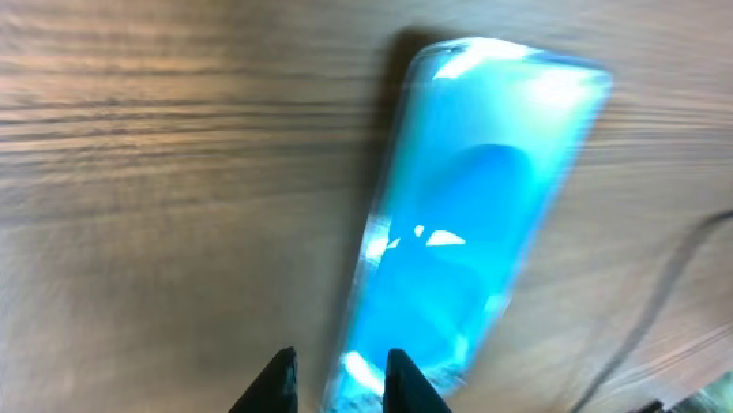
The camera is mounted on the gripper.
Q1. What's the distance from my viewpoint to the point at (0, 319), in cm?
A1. Roughly 9 cm.

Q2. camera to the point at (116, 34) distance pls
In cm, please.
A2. Roughly 8 cm.

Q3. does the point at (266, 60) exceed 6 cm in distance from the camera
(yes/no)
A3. Yes.

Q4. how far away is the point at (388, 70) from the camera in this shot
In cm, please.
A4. Roughly 11 cm.

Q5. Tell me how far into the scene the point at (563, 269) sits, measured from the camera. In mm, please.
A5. Roughly 213 mm.

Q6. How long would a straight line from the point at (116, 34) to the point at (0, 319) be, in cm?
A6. Roughly 7 cm.

